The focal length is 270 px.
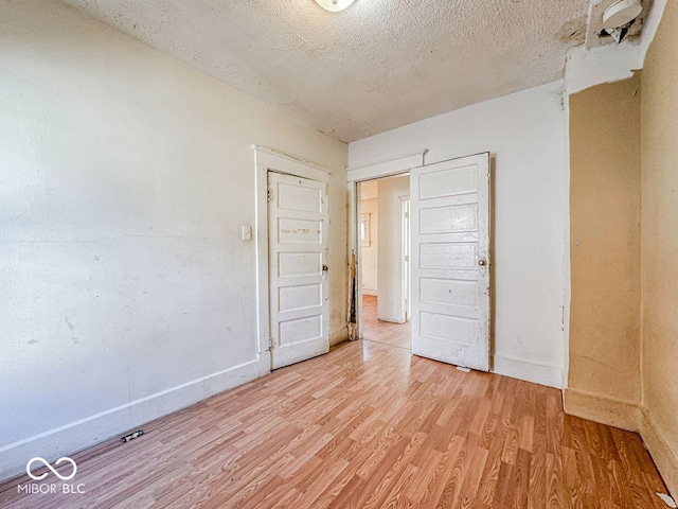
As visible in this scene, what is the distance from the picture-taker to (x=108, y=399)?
172 cm

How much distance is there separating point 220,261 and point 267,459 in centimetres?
146

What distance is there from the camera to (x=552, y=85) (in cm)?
231

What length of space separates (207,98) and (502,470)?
3.19m

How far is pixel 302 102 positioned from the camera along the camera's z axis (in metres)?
2.62

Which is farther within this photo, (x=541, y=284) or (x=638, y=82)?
(x=541, y=284)

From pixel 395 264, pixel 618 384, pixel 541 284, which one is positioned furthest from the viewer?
pixel 395 264

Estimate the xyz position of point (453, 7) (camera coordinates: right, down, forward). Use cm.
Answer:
(67, -144, 158)

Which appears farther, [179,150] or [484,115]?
[484,115]

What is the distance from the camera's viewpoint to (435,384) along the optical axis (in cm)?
237

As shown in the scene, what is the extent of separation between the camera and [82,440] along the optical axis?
1606mm

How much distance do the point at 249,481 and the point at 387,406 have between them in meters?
1.05

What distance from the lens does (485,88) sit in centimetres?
241

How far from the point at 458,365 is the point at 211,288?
243 centimetres

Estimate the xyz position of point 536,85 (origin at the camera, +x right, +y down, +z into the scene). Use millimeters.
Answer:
(1717, -1468, 2357)

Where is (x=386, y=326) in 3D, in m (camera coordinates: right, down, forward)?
(0.74, 1.13, 4.28)

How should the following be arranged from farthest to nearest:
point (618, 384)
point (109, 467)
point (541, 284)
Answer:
point (541, 284) → point (618, 384) → point (109, 467)

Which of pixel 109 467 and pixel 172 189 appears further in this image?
pixel 172 189

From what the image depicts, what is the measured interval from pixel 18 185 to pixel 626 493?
340 cm

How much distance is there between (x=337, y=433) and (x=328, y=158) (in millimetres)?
2833

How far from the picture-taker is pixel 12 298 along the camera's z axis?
4.66ft

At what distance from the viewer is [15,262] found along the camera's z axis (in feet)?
4.70

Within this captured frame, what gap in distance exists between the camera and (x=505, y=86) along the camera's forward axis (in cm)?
238
